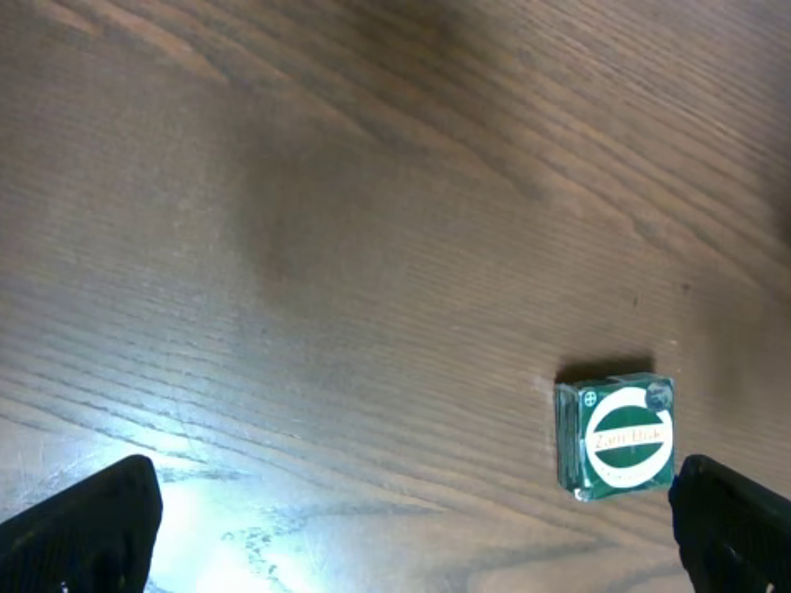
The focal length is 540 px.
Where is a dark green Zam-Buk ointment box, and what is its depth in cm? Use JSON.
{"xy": [617, 409], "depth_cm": 29.0}
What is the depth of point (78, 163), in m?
0.238
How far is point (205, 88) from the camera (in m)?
0.253
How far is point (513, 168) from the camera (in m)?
0.301
